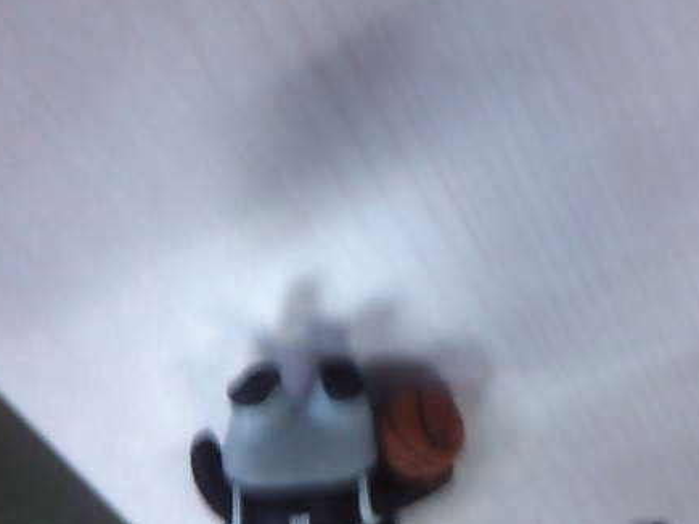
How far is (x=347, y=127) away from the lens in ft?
0.372

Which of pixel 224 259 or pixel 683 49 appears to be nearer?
pixel 683 49

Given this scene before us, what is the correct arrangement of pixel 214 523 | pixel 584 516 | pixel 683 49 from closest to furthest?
pixel 683 49
pixel 584 516
pixel 214 523

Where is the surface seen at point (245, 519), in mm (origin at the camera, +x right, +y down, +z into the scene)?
(-17, 42, 124)

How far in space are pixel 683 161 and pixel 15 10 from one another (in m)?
0.104

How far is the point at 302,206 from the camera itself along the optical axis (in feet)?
0.401

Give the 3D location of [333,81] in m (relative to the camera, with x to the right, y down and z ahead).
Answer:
(-0.002, -0.027, 0.111)

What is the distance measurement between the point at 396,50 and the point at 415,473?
70 millimetres

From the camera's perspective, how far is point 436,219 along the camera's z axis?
0.387 ft

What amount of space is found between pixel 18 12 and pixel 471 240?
0.257 feet

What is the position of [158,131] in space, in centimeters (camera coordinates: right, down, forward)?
(-3.1, -2.1, 12.2)

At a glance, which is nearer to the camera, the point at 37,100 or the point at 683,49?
the point at 683,49

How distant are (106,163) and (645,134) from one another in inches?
3.41

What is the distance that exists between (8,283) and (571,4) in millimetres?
112

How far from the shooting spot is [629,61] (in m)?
0.099

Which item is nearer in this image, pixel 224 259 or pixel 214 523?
pixel 224 259

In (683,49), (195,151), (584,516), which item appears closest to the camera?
(683,49)

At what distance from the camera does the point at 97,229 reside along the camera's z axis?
13.4 cm

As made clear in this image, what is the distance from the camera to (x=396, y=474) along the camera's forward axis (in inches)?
5.00

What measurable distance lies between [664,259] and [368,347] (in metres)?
0.054

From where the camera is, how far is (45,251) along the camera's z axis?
0.139m

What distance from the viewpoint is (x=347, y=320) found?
13.2 cm

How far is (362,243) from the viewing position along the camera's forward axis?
12.3 centimetres
